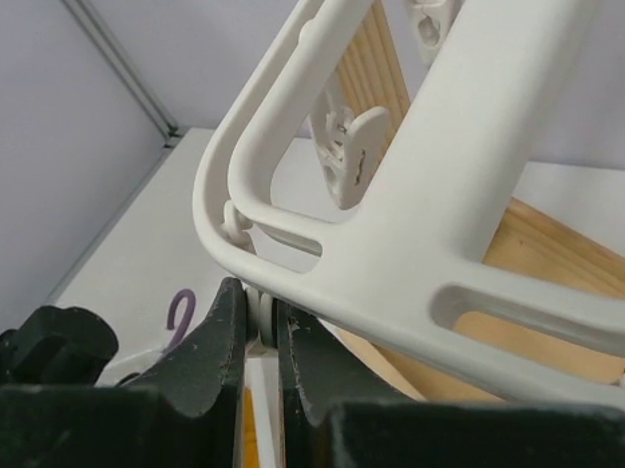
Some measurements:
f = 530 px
Which one's further back, the surface at <50, 330> or the surface at <529, 56>?

surface at <50, 330>

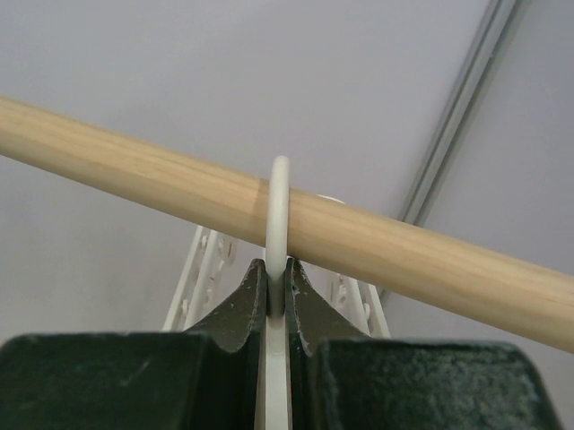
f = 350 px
Which one's further back, the surface at <109, 91> or the surface at <446, 121>?

surface at <446, 121>

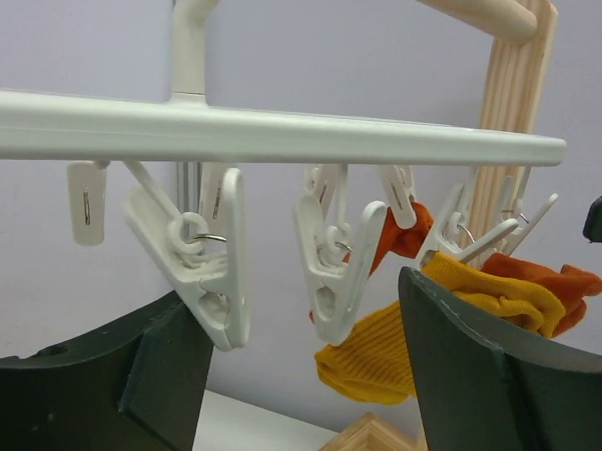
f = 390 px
Which one's further back, the surface at <428, 367> or the surface at <336, 423>?

surface at <336, 423>

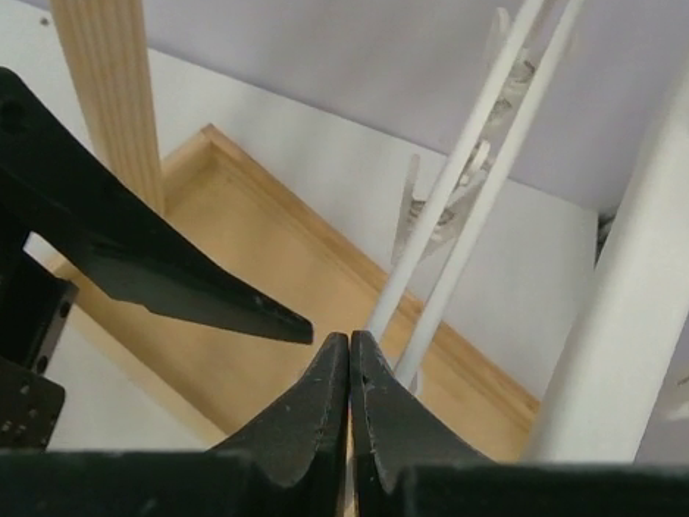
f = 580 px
Which one's further back, the surface at <222, 116> or the surface at <654, 84>?

surface at <222, 116>

